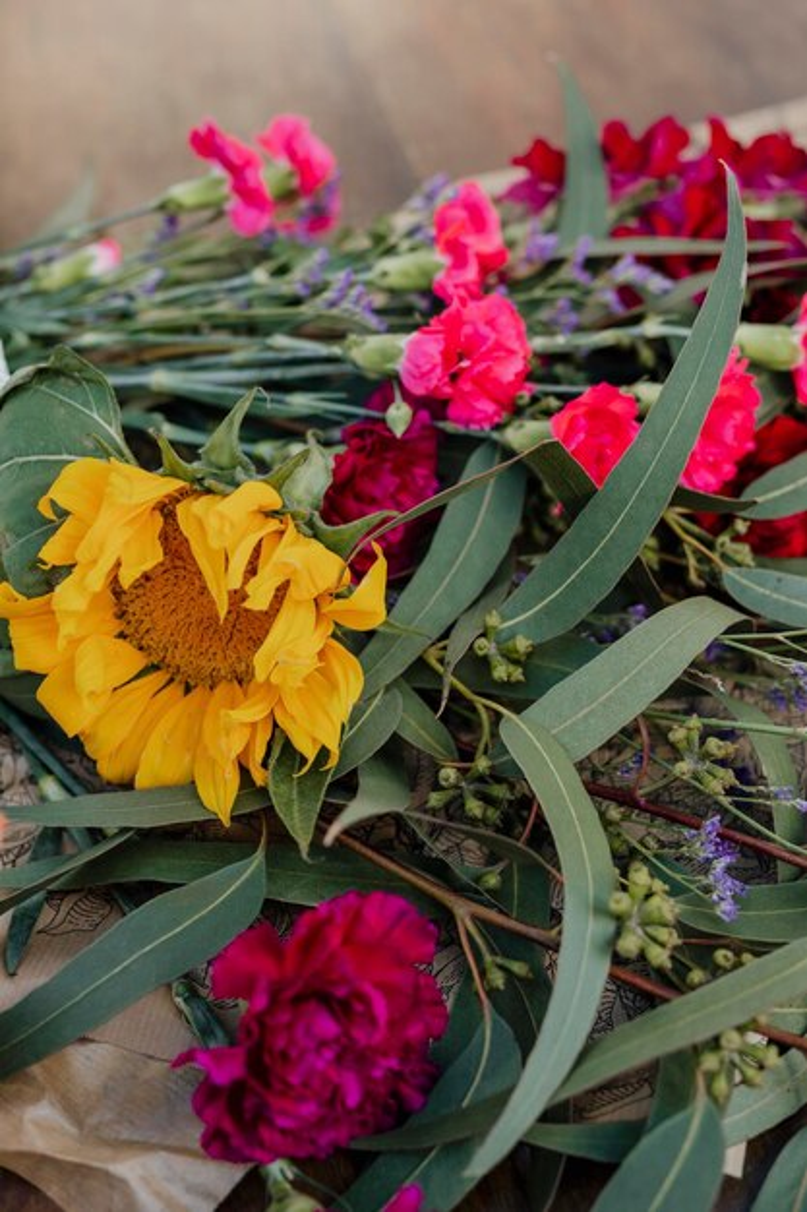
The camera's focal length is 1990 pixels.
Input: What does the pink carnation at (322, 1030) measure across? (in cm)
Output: 5.8 cm.
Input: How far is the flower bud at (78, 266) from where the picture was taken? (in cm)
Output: 67.0 cm.
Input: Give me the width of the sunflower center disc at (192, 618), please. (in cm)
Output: 3.8 cm.
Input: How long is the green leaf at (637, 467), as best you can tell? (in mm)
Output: 125 mm.
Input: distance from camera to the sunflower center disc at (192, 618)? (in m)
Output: 0.513 m.
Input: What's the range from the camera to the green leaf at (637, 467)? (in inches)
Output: 20.4 in.
